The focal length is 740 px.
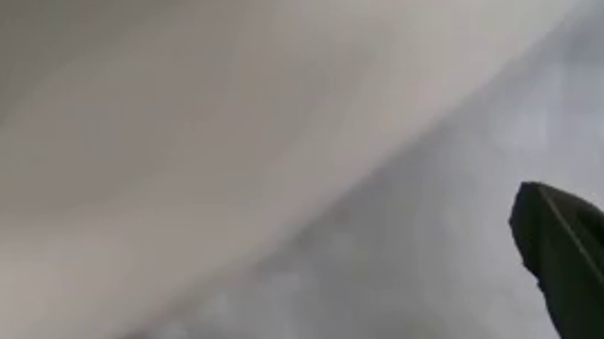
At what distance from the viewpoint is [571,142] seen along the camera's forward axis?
27.73 inches

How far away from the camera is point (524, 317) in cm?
69.3

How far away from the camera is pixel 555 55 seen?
71.4cm

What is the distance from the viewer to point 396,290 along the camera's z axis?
713mm

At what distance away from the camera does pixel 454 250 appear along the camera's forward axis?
70.8 cm

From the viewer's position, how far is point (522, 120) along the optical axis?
0.712m

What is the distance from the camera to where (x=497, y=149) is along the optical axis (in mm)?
712
